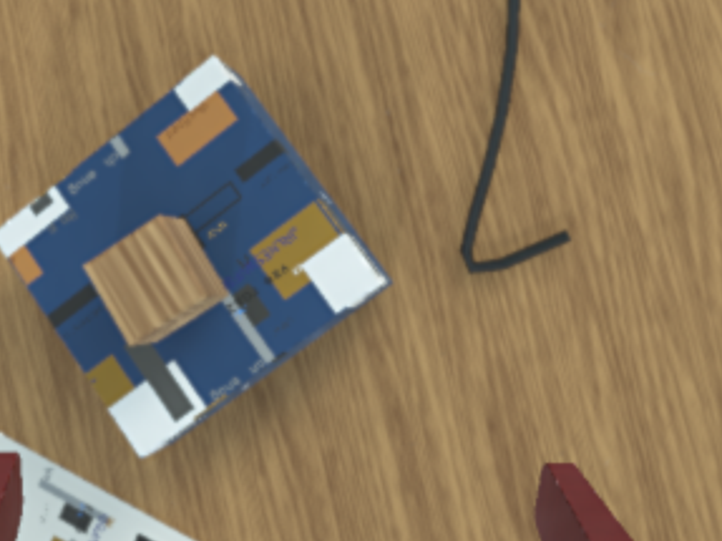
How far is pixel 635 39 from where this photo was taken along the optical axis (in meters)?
0.448

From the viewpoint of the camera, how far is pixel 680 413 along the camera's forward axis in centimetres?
44.5

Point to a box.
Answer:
(237, 230)

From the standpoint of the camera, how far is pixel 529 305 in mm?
453

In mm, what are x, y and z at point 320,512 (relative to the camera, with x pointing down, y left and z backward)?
(99, 17, -463)

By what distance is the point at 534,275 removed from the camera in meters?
0.453

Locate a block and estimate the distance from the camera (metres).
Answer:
(154, 280), 0.391 metres

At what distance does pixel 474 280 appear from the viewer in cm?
45.6

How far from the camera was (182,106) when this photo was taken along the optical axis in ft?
1.395

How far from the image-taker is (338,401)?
46.2 centimetres

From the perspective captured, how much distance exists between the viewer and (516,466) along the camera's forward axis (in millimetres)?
453
